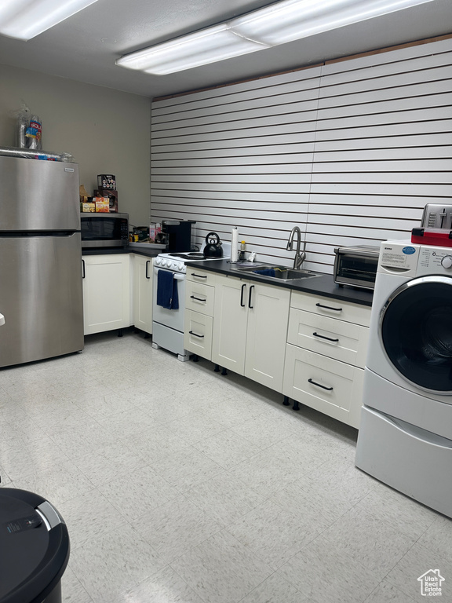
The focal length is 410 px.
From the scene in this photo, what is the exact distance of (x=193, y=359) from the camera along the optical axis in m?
4.04

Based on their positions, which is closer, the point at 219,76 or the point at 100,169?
the point at 219,76

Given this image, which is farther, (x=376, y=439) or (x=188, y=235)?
(x=188, y=235)

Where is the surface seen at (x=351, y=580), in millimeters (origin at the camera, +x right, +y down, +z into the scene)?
(516, 1142, 1694)

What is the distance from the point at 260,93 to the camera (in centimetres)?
383

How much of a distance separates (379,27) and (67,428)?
328cm

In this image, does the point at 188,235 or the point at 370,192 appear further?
the point at 188,235

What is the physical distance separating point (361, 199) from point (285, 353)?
4.38 feet

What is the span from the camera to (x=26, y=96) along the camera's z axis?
4.07 m

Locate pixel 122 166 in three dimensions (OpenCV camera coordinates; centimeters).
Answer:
(-123, -162, 494)

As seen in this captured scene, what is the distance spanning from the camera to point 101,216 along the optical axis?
428cm

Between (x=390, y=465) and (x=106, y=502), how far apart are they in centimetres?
152

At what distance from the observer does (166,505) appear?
2078 millimetres

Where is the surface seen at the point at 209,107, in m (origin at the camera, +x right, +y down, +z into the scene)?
(-0.18, -2.03, 4.35)

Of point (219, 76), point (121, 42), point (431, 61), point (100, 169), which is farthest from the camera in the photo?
point (100, 169)

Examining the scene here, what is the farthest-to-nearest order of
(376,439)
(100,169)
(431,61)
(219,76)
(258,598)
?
(100,169)
(219,76)
(431,61)
(376,439)
(258,598)

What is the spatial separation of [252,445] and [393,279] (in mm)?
1347

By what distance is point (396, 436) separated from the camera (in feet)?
7.23

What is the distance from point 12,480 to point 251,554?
131cm

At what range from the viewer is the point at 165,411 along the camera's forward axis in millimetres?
3025

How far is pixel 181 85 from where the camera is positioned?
4.41m

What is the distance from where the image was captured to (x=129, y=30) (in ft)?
9.80

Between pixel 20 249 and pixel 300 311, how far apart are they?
2.36m
